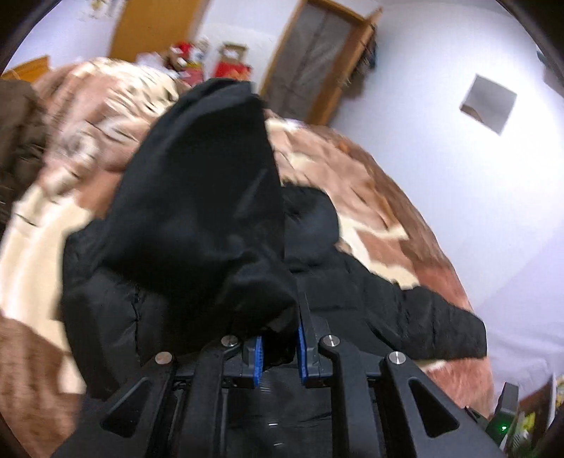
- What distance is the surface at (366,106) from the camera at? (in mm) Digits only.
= 1825
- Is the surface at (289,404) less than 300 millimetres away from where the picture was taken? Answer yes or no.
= Yes.
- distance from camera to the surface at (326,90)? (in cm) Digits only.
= 214.5
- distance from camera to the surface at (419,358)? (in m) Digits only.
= 0.308
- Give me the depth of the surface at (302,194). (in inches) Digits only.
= 17.0
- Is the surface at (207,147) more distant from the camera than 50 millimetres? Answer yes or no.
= Yes.
